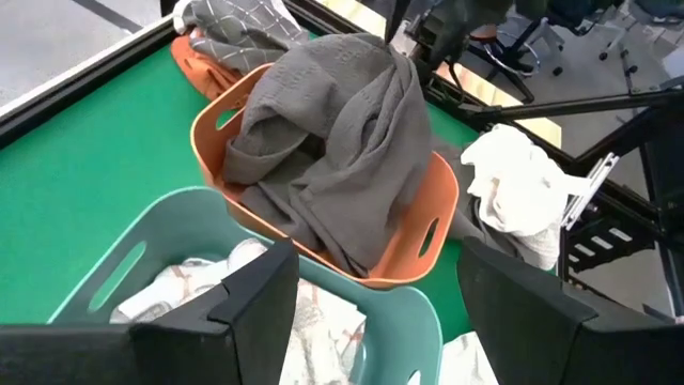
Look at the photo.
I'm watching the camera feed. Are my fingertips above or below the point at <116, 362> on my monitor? above
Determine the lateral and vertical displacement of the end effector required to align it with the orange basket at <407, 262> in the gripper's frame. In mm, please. 61 millimetres right, 153 millimetres down
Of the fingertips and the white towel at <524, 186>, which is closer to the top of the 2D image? the white towel at <524, 186>
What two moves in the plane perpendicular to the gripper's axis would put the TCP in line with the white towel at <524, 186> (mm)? 241 millimetres right, 98 millimetres down
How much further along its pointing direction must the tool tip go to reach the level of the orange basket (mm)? around 254 millimetres
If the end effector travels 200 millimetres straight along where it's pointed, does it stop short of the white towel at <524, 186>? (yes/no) yes
